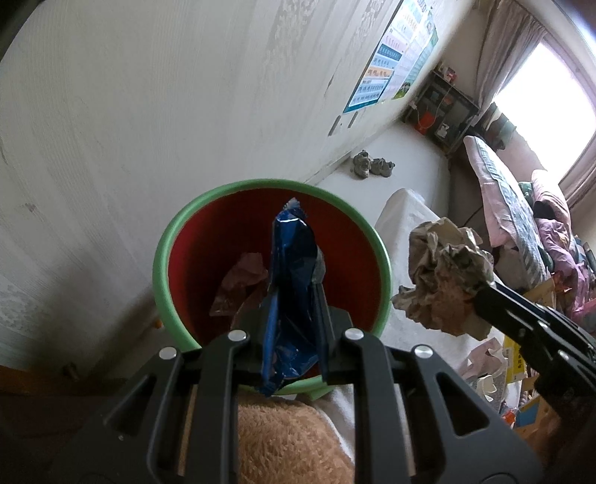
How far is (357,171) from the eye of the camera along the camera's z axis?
118.4 cm

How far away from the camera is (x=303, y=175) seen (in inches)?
31.90

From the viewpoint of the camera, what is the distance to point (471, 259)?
0.340 feet

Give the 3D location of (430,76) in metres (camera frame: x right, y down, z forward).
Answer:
(1.489, -1.766, 1.782)

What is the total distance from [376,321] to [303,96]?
43.6cm

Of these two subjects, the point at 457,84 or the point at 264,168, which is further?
the point at 457,84

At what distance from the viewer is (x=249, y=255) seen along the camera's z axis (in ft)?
1.229

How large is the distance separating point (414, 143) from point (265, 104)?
1991 millimetres

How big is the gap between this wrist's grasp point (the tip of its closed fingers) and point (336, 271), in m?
0.201

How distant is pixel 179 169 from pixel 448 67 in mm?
2971

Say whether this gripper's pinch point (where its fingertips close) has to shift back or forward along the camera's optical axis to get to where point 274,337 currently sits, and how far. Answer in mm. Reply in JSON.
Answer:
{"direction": "back", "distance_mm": 43}

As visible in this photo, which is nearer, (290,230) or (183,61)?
(290,230)

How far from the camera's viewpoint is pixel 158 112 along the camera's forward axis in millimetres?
195

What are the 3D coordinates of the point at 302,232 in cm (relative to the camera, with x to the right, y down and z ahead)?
(0.2, -0.1, 11.1)

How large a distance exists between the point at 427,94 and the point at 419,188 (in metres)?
1.537

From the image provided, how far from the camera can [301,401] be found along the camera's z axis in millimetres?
173

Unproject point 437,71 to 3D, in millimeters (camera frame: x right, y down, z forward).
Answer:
(1567, -1820, 1710)

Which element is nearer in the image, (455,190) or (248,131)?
(248,131)

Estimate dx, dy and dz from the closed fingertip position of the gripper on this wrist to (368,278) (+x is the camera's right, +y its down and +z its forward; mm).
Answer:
(86, 19, 130)

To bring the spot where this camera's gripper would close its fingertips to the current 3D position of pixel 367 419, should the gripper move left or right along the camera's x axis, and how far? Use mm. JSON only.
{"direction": "right", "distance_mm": 18}

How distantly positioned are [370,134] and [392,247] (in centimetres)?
121.1

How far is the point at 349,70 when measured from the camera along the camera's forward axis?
0.479 meters

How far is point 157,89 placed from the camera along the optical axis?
0.561ft

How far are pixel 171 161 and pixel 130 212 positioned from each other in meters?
0.091

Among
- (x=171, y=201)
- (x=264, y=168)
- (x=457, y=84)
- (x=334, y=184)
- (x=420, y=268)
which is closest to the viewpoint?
(x=420, y=268)

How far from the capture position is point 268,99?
1.128ft

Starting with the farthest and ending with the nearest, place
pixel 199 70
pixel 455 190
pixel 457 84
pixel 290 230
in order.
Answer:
1. pixel 457 84
2. pixel 455 190
3. pixel 199 70
4. pixel 290 230
